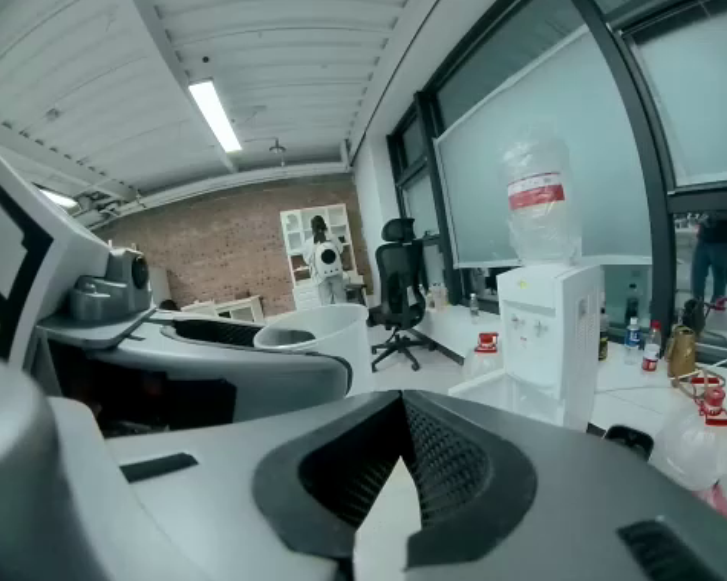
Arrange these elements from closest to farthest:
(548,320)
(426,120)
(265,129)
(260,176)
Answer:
(548,320) → (426,120) → (265,129) → (260,176)

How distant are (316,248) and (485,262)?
176.0 centimetres

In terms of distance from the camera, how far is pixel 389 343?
2134mm

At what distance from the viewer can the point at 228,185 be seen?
3.165 meters

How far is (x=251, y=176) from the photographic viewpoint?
313.1 centimetres

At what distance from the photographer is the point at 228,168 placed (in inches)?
117.41

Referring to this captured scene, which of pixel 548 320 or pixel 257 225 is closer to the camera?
pixel 548 320

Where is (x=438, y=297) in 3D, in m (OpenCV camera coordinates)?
(0.700, 0.067, 2.091)

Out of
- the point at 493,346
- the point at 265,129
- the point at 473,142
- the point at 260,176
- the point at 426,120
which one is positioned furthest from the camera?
the point at 260,176

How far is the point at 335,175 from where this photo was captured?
11.740 feet

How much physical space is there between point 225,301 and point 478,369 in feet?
12.248

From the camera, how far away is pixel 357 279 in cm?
365.3

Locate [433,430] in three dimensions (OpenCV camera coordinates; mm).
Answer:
(25, 55, 79)

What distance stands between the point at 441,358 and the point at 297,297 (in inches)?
81.73

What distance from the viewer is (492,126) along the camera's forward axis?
1.225m

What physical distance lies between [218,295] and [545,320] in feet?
13.398

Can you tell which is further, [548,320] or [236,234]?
[236,234]

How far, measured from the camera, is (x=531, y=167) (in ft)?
1.869

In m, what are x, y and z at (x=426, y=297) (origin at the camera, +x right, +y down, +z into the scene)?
(0.612, 0.070, 2.210)

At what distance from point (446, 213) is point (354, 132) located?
1.936 m

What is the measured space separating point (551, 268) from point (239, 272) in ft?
12.763

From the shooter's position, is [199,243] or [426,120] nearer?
[426,120]

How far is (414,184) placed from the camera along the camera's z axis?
2495 millimetres
